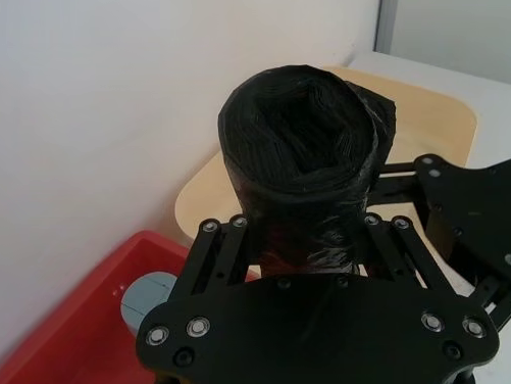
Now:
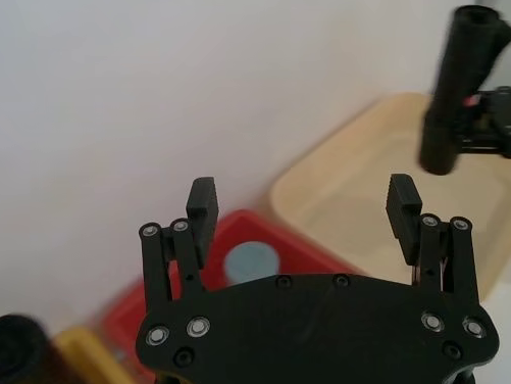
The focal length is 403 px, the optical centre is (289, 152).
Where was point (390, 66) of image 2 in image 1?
[298, 40]
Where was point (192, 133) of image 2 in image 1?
[45, 161]
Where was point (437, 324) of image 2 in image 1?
on the gripper
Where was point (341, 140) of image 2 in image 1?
hidden
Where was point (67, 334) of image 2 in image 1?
out of view
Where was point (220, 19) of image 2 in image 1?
[54, 12]
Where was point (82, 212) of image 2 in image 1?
out of view
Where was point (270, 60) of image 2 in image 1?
[143, 54]
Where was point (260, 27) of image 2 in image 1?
[119, 15]
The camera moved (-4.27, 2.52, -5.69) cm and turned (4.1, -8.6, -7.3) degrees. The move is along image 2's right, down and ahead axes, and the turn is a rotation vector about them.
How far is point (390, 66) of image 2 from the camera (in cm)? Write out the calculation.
Same point in image 1: (298, 40)
Lens distortion: small
With the camera's turn undone = (298, 40) rotated by (-4.1, 8.6, 7.3) degrees = (371, 75)
Parallax in x = 371 - 390 = -19 px
Pixels from centre = 371 - 289 = 82 px
Depth = (focal length · move right - pixels from centre · move ahead) / parallax = (403 · (-4.27) - 82 · (-5.69)) / (-19) = (-1720.81 - (-466.58)) / (-19) = -1254.23 / (-19) = 66.0 cm
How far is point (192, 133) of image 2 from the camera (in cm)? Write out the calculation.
Same point in image 1: (45, 161)
Lens distortion: small
With the camera's turn undone = (45, 161) rotated by (-4.1, 8.6, 7.3) degrees = (120, 163)
Parallax in x = 120 - 192 = -72 px
Pixels from centre = 120 - 289 = -169 px
Depth = (focal length · move right - pixels from centre · move ahead) / parallax = (403 · (-4.27) - (-169) · (-5.69)) / (-72) = (-1720.81 - 961.61) / (-72) = -2682.42 / (-72) = 37.3 cm
